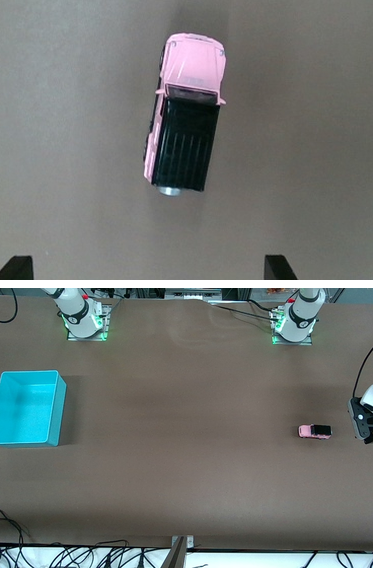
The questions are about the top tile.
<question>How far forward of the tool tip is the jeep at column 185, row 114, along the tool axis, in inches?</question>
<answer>Roughly 5.5 inches</answer>
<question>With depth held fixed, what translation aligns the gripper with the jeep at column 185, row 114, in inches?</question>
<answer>0.7 inches right, then 1.9 inches up</answer>
